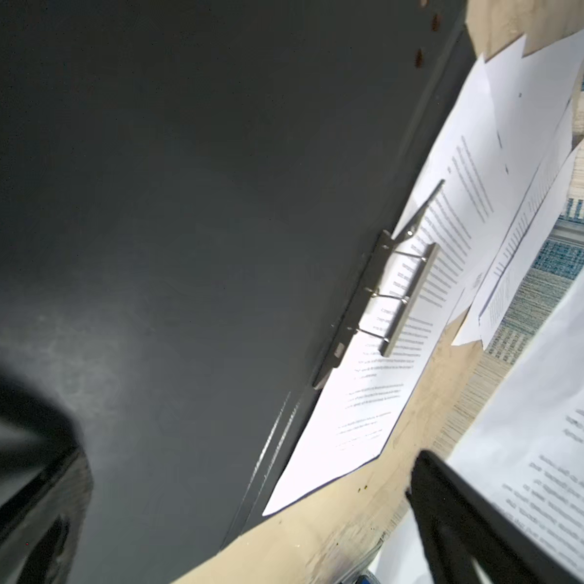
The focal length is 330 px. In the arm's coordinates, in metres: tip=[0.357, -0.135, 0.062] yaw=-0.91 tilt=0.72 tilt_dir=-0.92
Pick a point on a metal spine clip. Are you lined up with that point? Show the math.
Metal spine clip: pixel (398, 298)
Going straight down, the gripper lands at: (179, 385)
Gap right in the image ≈ 0.137 m
Gap up in the image ≈ -0.009 m (as if seen from straight overhead; perspective puts the point's pixel above the landing spot)
Image right, in the arm's axes = (cos(yaw), sin(yaw)) = (cos(-0.91), sin(-0.91)) = (0.614, -0.790)
Image up, in the arm's axes = (-sin(yaw), cos(yaw)) = (0.790, 0.614)
Move = gap right × image right + gap up × image up = 0.137 × (0.614, -0.790) + (-0.009) × (0.790, 0.614) = (0.077, -0.114) m
Target = tip + move = (0.357, -0.135) + (0.077, -0.114) = (0.434, -0.249) m
Distance to move = √(0.077² + (-0.114)²) = 0.138 m
Lined up (within 0.02 m)? 0.138 ≥ 0.02, so no
